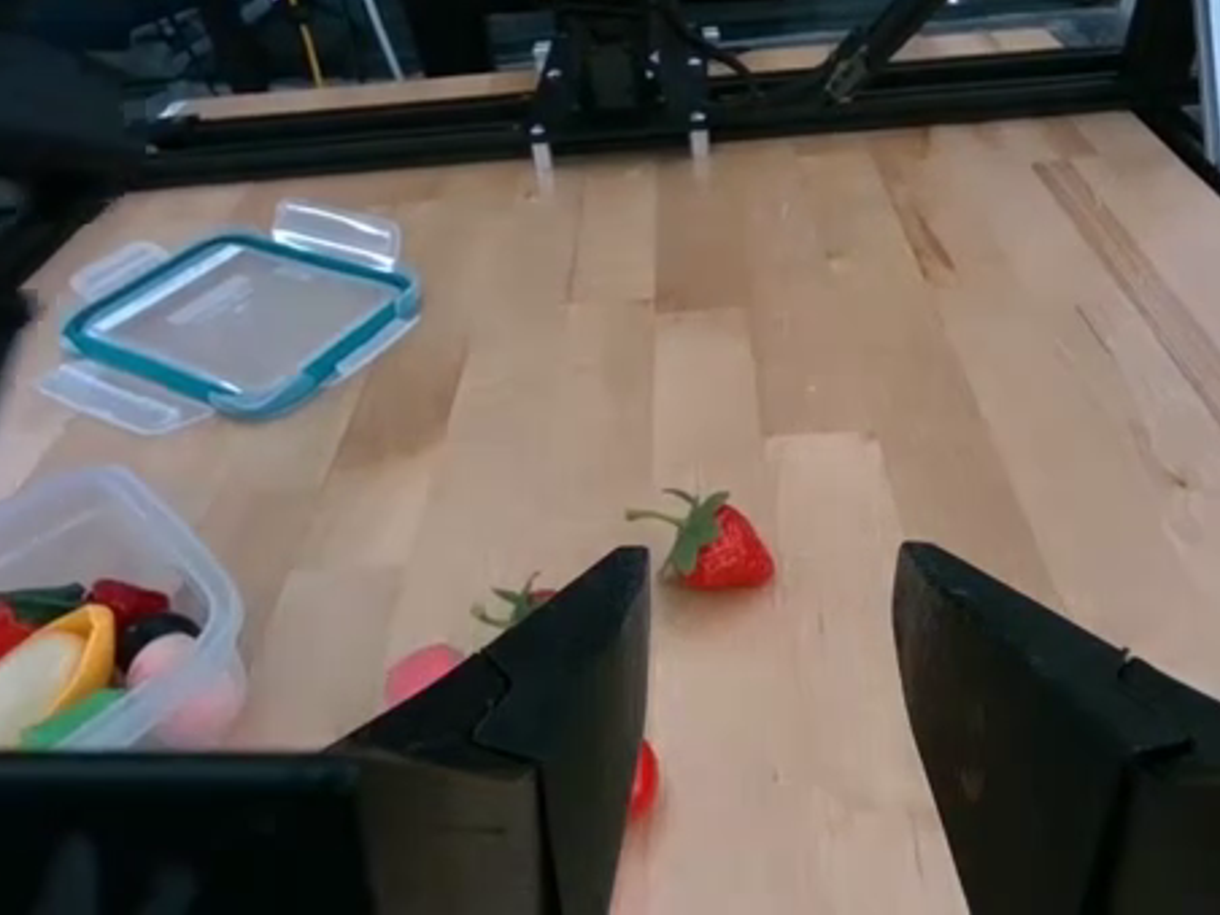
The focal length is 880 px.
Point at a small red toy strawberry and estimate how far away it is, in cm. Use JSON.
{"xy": [719, 560], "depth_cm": 30.2}
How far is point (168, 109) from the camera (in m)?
0.68
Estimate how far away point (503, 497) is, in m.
0.35
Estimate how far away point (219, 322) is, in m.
0.46
